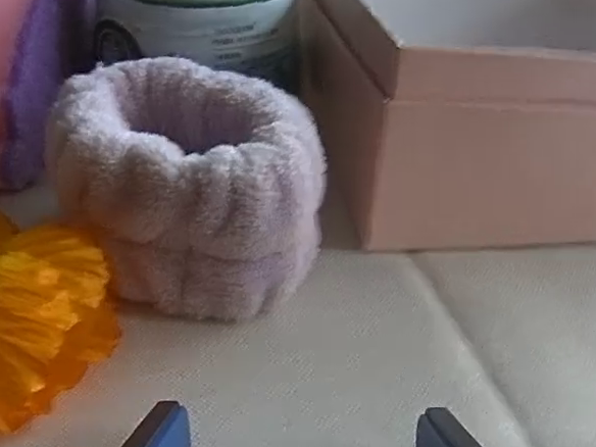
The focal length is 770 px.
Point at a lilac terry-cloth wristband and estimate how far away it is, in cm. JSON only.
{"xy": [187, 197], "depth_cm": 17.7}
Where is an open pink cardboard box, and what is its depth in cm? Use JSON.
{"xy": [585, 122], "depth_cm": 22.3}
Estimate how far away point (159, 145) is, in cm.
18.1
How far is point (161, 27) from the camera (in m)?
0.246
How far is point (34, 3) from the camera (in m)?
0.242
